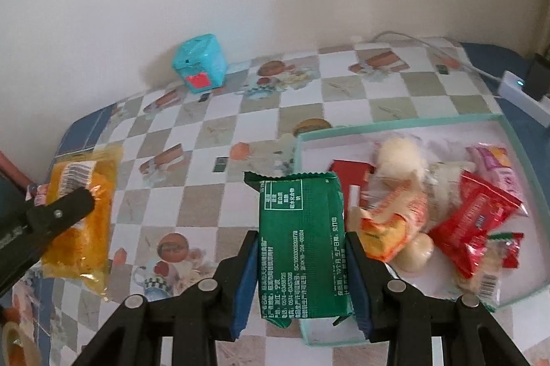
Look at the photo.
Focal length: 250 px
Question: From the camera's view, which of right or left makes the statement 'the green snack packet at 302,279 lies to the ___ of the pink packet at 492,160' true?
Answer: left

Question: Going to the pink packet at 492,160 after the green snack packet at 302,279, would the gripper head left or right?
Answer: right

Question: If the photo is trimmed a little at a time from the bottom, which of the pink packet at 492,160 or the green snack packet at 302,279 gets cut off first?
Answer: the green snack packet

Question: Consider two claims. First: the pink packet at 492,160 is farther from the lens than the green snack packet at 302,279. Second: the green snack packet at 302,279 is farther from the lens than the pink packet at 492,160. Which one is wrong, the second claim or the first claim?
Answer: the second claim

